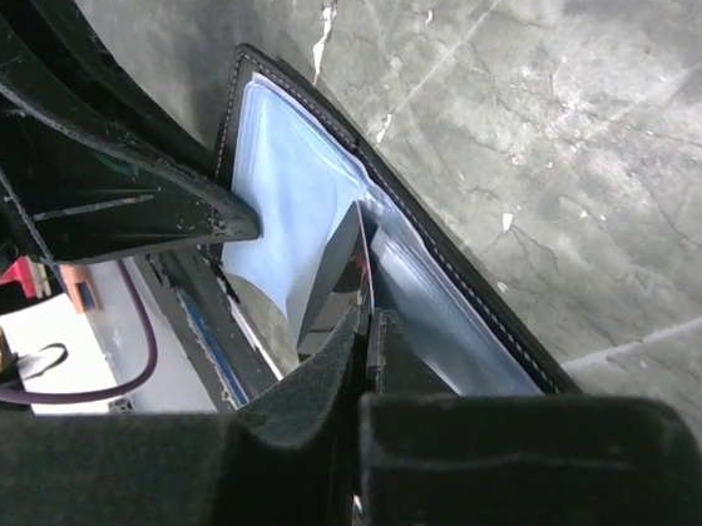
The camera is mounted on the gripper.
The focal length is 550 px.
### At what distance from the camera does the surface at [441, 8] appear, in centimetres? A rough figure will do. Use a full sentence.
The surface at [441, 8] is at a depth of 12 cm.

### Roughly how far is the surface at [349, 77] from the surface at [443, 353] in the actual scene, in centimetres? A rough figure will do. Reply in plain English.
Straight-line distance, the surface at [349, 77] to the surface at [443, 353]: 9 cm.

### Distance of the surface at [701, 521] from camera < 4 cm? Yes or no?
Yes.

